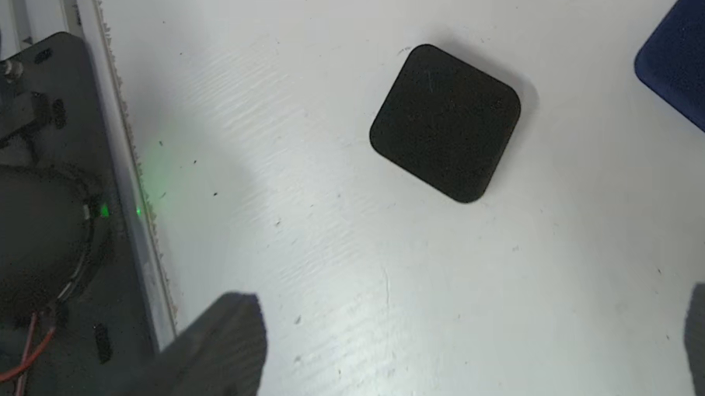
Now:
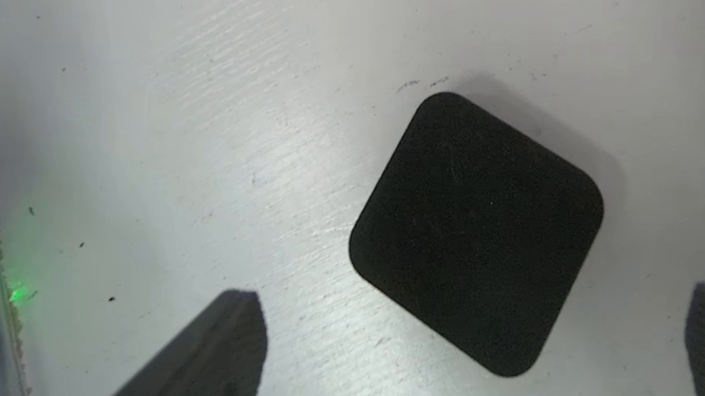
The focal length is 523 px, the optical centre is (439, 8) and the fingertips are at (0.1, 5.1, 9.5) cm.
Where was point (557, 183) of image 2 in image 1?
[493, 91]
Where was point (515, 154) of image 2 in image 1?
[467, 75]
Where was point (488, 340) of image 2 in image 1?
[453, 183]
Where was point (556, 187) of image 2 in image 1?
[492, 93]
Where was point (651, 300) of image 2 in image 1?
[556, 164]
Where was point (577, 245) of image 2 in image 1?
[506, 126]
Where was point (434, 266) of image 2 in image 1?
[420, 144]
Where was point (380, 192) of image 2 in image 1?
[388, 103]
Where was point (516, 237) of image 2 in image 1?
[469, 124]
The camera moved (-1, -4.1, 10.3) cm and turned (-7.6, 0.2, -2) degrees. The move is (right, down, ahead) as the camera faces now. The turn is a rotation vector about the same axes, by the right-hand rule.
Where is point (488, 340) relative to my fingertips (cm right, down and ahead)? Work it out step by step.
Match in image 1: (453, 183)
Lens distortion: small
Corrected for the turn = (453, 183) rotated by (7.6, -0.2, 2) degrees = (446, 109)
Shift in y = 109 - 340 = -231 px
Pixels from centre = 109 - 8 = 101 px
Depth = (focal length * move down - pixels from centre * move ahead) / shift = (523 * (-4.1) - 101 * 10.3) / (-231) = (-2144.3 - 1040.3) / (-231) = -3184.6 / (-231) = 13.8 cm
Right of the camera: about 1.2 cm
Down from the camera: about 8.2 cm
From the fingertips = (right, down, depth) - fingertips = (1.2, 8.2, 13.8) - (0.1, 5.1, 9.5) = (1.1, 3.1, 4.3) cm
Between the fingers? no
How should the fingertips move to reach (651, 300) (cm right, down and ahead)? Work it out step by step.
Match in image 1: (556, 164)
Lens distortion: small
Corrected for the turn = (556, 164) rotated by (7.6, -0.2, 2) degrees = (546, 95)
Shift in y = 95 - 300 = -205 px
Pixels from centre = 95 - 8 = 87 px
Depth = (focal length * move down - pixels from centre * move ahead) / shift = (523 * (-4.1) - 87 * 10.3) / (-205) = (-2144.3 - 896.1) / (-205) = -3040.4 / (-205) = 14.8 cm
Right of the camera: about 5.9 cm
Down from the camera: about 7.7 cm
From the fingertips = (right, down, depth) - fingertips = (5.9, 7.7, 14.8) - (0.1, 5.1, 9.5) = (5.8, 2.6, 5.3) cm
Between the fingers? no
